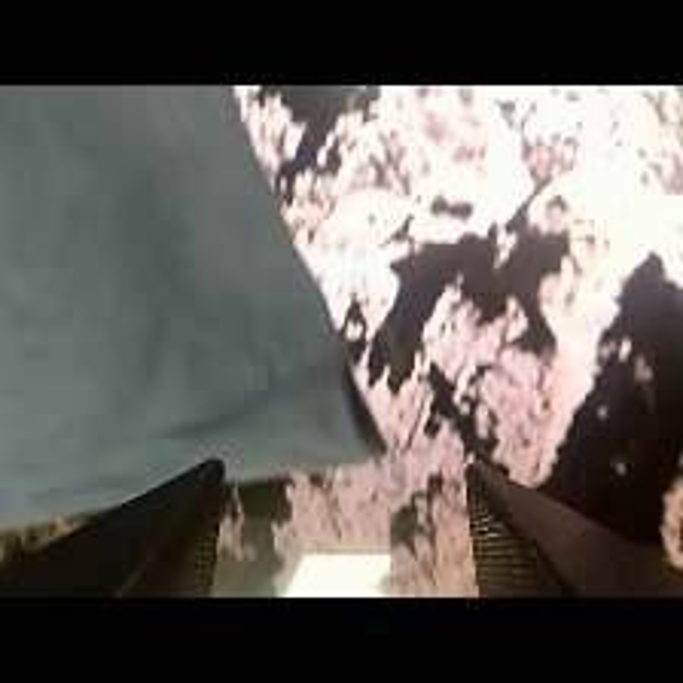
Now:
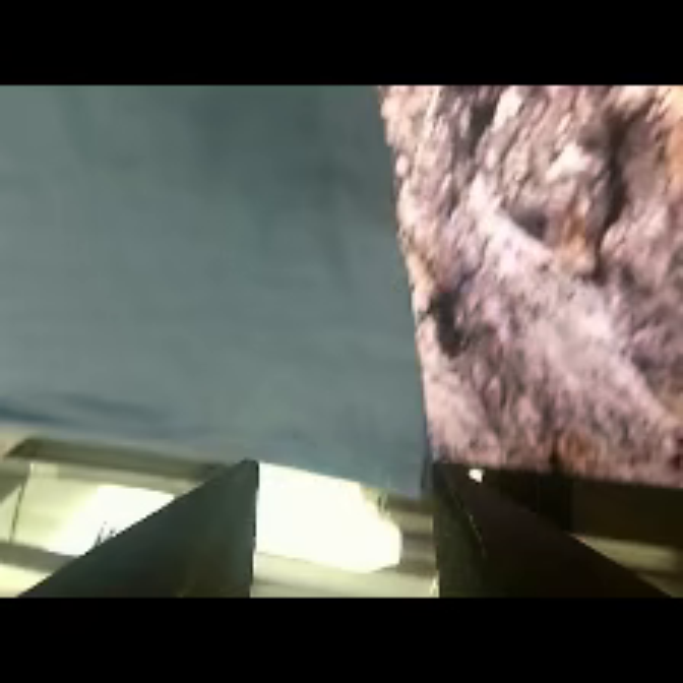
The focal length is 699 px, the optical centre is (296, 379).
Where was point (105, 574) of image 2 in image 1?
on the gripper
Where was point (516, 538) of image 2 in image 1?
on the gripper
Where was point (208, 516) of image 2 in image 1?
on the gripper
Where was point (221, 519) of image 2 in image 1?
on the gripper
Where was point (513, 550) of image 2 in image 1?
on the gripper
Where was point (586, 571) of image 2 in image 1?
on the gripper
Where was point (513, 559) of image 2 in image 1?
on the gripper
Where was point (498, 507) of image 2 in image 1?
on the gripper
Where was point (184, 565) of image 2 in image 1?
on the gripper
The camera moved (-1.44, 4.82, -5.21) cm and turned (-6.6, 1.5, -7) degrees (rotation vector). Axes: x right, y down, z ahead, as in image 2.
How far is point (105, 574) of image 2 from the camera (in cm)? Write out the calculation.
Match in image 1: it moves with the camera, so can't triangulate
Estimated depth ≈ 10.6 cm
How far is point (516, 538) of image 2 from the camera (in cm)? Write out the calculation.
Match in image 1: it moves with the camera, so can't triangulate
Estimated depth ≈ 12.1 cm
